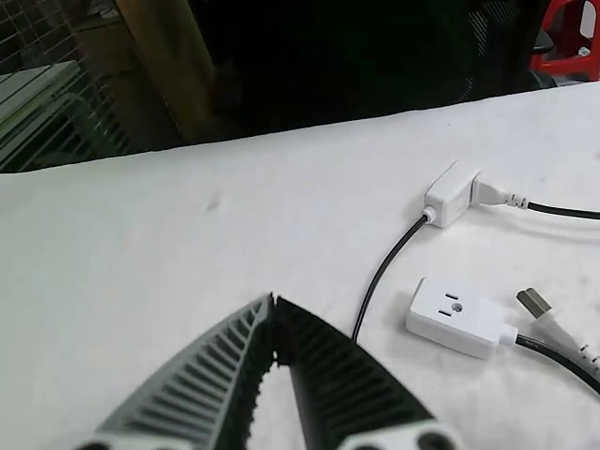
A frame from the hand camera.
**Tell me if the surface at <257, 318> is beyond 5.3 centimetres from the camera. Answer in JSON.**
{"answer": true}

